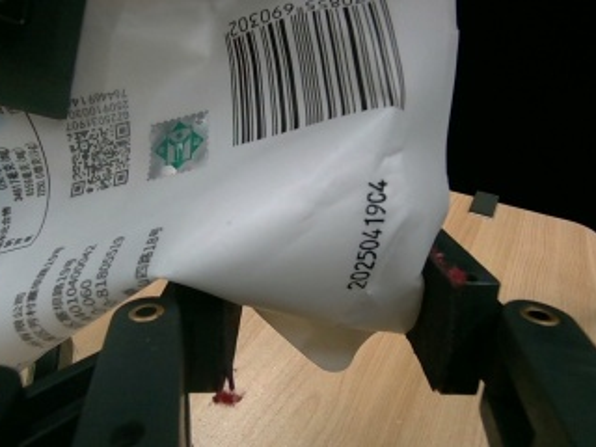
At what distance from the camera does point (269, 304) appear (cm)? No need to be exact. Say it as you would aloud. Seven centimetres
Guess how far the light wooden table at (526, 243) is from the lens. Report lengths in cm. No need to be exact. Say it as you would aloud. Thirty-three centimetres
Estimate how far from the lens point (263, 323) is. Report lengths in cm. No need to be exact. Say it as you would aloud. Twenty-four centimetres
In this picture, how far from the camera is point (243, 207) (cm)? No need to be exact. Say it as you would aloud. Seven centimetres
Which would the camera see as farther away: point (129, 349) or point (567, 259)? Point (567, 259)
